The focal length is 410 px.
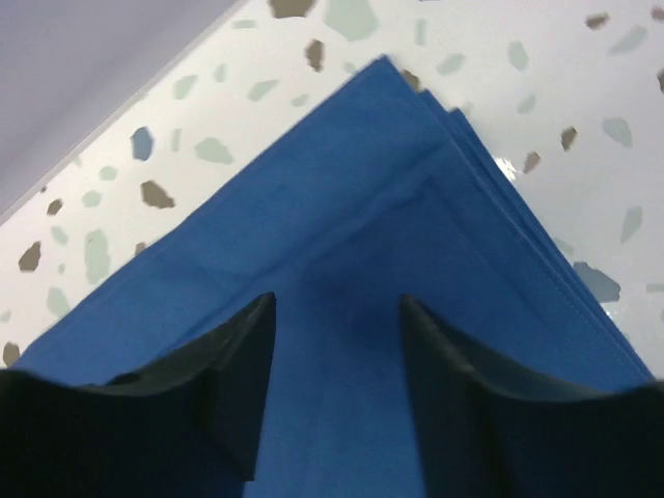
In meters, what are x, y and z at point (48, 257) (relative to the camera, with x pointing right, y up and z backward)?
(-0.153, -0.001, -0.211)

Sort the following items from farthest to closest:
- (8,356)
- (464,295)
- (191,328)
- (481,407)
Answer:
(8,356) → (191,328) → (464,295) → (481,407)

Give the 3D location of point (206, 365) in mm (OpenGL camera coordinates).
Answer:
(-27, -22, -83)

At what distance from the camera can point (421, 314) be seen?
11.8 centimetres

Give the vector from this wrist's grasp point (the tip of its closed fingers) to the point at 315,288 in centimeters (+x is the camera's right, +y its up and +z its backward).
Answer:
(-1.0, 0.3, -3.7)

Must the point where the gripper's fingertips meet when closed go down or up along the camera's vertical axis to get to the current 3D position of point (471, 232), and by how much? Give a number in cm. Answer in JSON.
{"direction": "up", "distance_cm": 2.7}

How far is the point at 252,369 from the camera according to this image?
4.21 inches

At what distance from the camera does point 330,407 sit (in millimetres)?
189

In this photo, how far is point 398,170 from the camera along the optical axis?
174 millimetres

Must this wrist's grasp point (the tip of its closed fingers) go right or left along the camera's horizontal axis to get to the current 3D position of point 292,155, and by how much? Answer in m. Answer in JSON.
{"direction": "left", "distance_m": 0.020}

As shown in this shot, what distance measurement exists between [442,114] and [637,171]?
80 mm

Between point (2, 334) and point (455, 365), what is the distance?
25.1 cm

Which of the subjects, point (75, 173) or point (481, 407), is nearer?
point (481, 407)

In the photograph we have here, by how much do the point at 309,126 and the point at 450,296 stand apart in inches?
3.80

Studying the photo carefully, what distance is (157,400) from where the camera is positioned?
53mm

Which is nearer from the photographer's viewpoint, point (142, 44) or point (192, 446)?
point (192, 446)

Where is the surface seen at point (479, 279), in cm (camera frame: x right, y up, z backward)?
(5.9, -1.0, -17.3)

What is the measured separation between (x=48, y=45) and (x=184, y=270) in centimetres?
11.3

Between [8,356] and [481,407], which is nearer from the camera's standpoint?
[481,407]

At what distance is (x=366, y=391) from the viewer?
18.5 centimetres

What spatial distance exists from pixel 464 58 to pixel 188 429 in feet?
0.550

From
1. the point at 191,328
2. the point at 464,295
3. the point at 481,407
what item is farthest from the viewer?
the point at 191,328

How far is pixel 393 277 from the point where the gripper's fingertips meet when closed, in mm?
40

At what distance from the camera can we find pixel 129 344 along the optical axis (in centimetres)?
20.6

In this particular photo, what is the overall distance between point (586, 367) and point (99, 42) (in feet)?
0.836

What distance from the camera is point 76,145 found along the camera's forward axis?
20.4 cm

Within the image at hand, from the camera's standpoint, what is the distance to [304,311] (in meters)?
0.188
